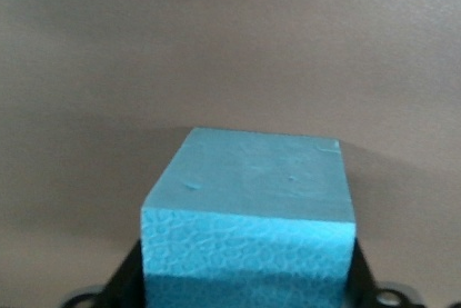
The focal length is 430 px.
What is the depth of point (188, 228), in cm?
11.5
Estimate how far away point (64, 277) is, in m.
0.201
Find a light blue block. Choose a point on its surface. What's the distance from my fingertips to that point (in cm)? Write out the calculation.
Where the fingertips would meet: pixel (248, 252), depth ≈ 16.4 cm
Light blue block: pixel (248, 227), depth ≈ 11.5 cm
Forward = object depth − fingertip depth = 11.5 − 16.4 = -4.9 cm
Right of the fingertips ≈ 0.3 cm
Down from the fingertips ≈ -2.5 cm
Straight-line distance = √(forward² + right² + down²) = √((-4.9)² + 0.3² + (-2.5)²) = 5.5 cm
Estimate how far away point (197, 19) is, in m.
0.162
